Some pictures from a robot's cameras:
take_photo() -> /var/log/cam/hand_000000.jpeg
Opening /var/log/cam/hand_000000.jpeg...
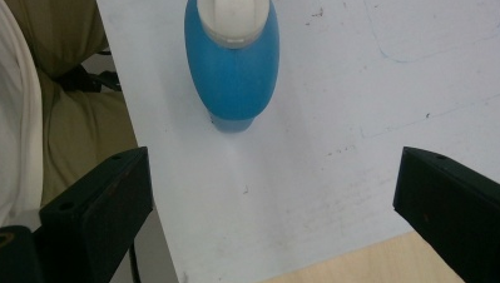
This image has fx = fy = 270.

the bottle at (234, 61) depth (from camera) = 6 inches
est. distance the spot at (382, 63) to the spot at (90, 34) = 18 inches
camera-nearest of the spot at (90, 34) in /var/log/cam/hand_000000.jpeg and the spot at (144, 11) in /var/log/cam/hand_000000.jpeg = the spot at (144, 11) in /var/log/cam/hand_000000.jpeg
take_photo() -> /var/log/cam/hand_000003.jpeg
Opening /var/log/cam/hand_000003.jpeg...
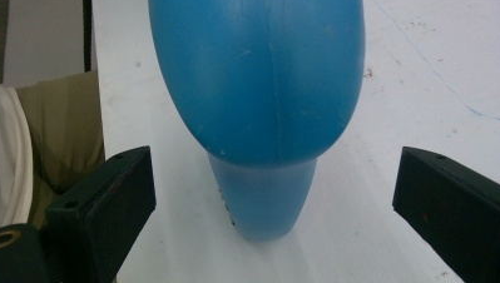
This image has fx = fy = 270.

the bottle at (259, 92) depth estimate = 2 inches
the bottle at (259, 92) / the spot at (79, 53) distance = 52 inches
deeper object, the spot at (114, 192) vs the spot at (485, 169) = the spot at (485, 169)
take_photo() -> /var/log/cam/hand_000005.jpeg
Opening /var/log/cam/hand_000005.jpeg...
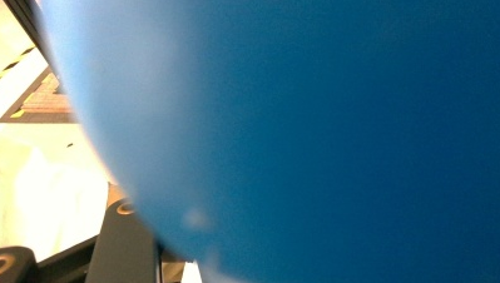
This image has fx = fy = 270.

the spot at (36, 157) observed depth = 16 inches
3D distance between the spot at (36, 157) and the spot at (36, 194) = 3 inches
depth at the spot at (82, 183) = 16 inches
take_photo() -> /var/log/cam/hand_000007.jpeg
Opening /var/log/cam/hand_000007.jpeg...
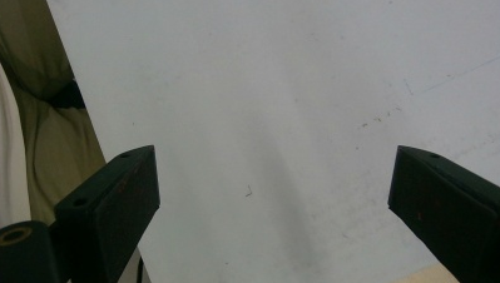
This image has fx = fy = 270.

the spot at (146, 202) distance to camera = 3 inches
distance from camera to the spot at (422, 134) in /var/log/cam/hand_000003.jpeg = 9 inches
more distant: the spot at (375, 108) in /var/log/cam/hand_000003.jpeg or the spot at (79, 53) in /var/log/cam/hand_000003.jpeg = the spot at (79, 53) in /var/log/cam/hand_000003.jpeg
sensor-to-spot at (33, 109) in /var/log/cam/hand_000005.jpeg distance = 58 inches
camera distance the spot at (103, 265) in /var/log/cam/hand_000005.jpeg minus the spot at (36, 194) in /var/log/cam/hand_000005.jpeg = -11 inches
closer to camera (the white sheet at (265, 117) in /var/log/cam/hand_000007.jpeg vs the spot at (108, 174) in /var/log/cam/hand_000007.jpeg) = the spot at (108, 174) in /var/log/cam/hand_000007.jpeg
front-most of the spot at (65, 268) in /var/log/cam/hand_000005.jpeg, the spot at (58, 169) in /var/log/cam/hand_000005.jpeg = the spot at (65, 268) in /var/log/cam/hand_000005.jpeg
